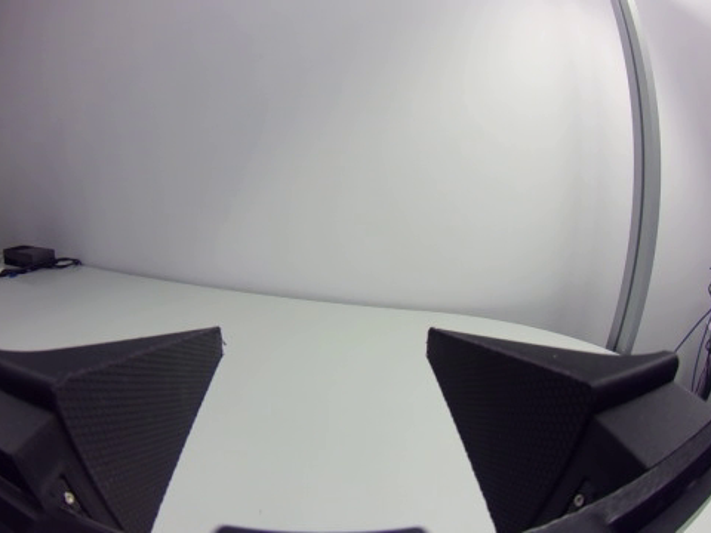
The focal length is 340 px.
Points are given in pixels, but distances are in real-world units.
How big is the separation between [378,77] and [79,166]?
0.989 metres

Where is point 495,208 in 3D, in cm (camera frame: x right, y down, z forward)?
(34.0, -13.7, 75.8)

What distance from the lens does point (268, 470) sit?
0.900ft

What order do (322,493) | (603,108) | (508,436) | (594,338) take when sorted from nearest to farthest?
(508,436), (322,493), (603,108), (594,338)

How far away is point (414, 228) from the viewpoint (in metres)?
0.784

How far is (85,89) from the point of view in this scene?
0.746m

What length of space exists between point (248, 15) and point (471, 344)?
0.959m

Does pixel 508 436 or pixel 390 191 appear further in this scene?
pixel 390 191

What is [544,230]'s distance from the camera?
2.490ft

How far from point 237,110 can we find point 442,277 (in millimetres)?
658

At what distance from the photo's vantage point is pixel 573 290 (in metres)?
0.786

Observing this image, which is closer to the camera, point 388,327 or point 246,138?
point 388,327

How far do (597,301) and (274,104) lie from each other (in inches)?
40.40

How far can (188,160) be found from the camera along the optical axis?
0.782 metres

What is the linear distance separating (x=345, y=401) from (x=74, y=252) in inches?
43.08

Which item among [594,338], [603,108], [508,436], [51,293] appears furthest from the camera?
[594,338]

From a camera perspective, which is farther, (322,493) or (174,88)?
(174,88)

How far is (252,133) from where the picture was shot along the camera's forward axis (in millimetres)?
758

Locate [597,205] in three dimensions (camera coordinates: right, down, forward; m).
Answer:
(0.659, -0.154, 0.730)

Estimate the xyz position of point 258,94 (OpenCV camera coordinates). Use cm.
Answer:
(-23.6, -42.8, 73.4)

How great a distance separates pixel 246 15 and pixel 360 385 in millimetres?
913

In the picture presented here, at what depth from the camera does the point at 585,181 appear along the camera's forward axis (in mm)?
719

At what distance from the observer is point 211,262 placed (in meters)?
0.840
